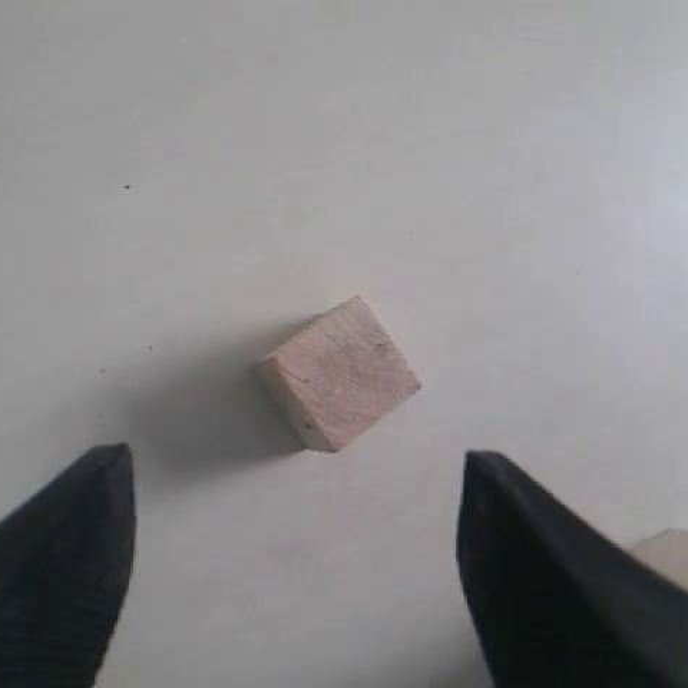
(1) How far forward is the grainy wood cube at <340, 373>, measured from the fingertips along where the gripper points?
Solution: Looks like 11.2 cm.
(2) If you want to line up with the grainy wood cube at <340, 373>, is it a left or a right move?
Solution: Right!
